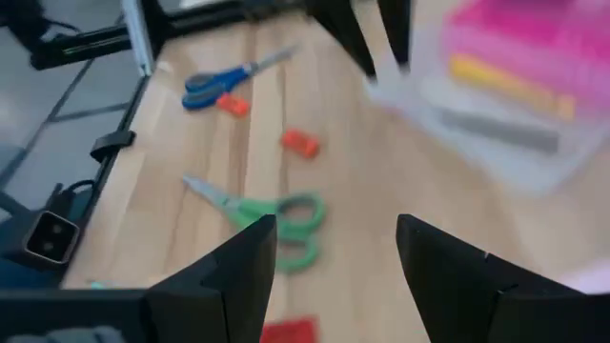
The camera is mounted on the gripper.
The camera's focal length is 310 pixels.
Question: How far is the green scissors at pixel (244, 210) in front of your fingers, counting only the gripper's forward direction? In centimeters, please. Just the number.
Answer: 17.2

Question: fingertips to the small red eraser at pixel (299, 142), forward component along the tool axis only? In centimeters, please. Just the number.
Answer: 23.5

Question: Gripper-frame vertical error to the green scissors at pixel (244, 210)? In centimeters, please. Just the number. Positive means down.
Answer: 8.3

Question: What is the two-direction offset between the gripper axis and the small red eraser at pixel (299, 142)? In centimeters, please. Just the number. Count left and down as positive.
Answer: [1.9, 3.3]

